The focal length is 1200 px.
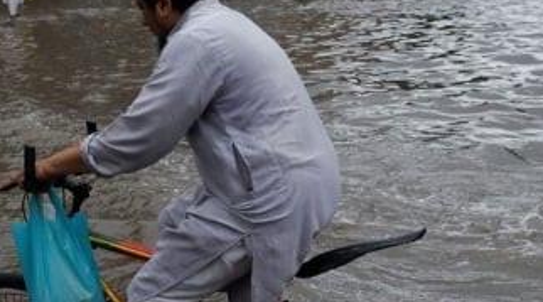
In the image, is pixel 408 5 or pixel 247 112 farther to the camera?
pixel 408 5

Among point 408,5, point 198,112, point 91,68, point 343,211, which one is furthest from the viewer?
point 408,5

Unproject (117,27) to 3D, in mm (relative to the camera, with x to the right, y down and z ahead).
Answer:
(-2595, -2072, 20138)

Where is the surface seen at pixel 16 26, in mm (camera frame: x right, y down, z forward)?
(-4466, -2188, 20818)

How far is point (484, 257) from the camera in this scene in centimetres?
680

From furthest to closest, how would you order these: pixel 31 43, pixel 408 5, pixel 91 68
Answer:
1. pixel 408 5
2. pixel 31 43
3. pixel 91 68

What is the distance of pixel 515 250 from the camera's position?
22.6ft

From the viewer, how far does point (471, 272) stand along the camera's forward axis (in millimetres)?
6537

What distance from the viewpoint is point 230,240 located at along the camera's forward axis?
3534 millimetres

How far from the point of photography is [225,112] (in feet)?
11.3

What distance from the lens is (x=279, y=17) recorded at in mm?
22018

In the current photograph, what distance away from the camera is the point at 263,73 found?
136 inches

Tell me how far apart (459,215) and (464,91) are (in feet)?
17.1

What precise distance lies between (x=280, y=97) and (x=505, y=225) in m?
4.26

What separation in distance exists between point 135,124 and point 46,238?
0.56 metres

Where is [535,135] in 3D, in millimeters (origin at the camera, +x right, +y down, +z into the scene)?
(2197, -123, 10221)

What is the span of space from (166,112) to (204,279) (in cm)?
55

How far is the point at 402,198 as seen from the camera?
8.14m

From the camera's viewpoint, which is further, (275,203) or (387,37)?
(387,37)

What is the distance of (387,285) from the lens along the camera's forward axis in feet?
20.7

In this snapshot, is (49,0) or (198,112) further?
(49,0)

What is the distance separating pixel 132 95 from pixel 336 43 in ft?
18.3

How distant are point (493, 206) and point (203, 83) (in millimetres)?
4841
